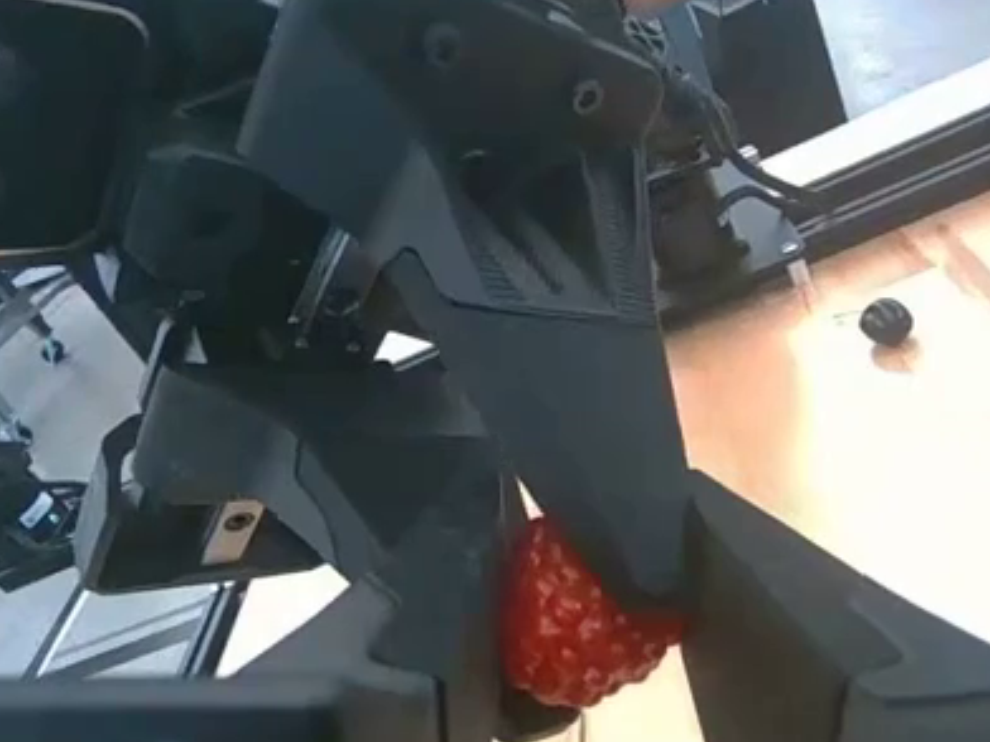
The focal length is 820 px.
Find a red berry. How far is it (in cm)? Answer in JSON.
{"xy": [579, 647], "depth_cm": 8.9}
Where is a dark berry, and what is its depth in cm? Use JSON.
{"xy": [887, 319], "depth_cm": 42.9}
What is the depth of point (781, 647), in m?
0.066
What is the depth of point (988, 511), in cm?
32.6
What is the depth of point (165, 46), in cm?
12.6
